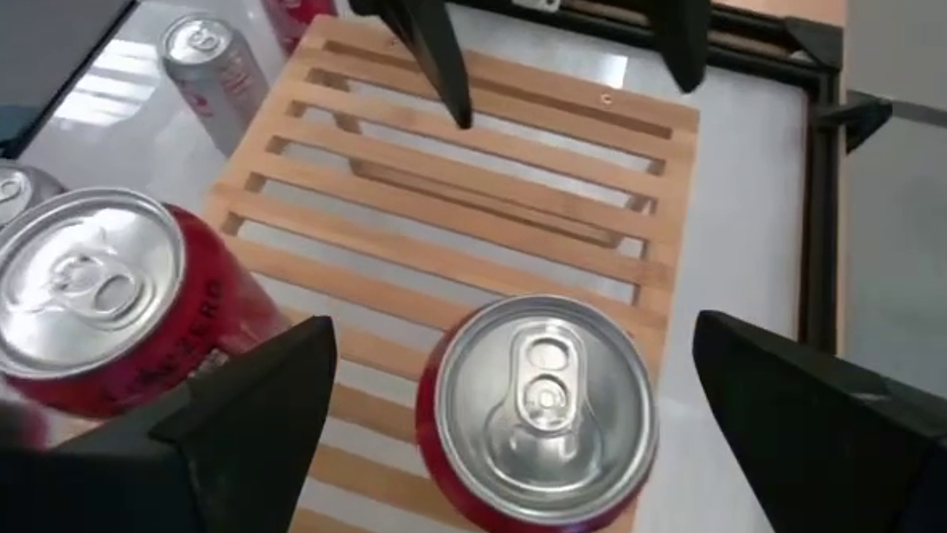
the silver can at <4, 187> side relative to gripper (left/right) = left
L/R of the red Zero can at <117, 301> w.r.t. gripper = left
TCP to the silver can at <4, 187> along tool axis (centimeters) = 23.7
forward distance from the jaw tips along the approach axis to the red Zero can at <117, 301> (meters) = 0.025
